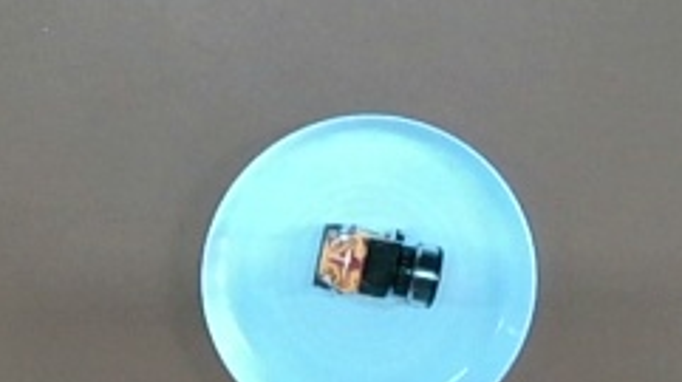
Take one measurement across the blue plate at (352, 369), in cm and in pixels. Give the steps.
Real size ≈ 18.4 cm
Opposite edges: (202, 280), (536, 280)
Apparent size = 536 − 202 = 334 px
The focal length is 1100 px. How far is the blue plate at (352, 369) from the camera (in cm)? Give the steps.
Distance = focal length × real size ÷ apparent size = 1100 × 18.4 ÷ 334 = 60.6 cm
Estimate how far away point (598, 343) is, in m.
0.625
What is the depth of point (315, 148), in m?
0.607
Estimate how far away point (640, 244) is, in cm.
61.9
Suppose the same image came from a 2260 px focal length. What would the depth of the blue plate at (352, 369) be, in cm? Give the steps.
Distance = focal length × real size ÷ apparent size = 2260 × 18.4 ÷ 334 = 124.5 cm
